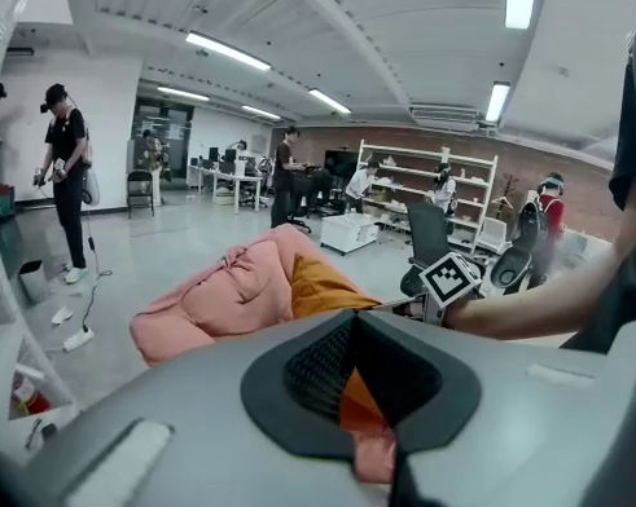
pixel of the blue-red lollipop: Blue-red lollipop not found.
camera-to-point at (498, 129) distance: 2.34 meters.
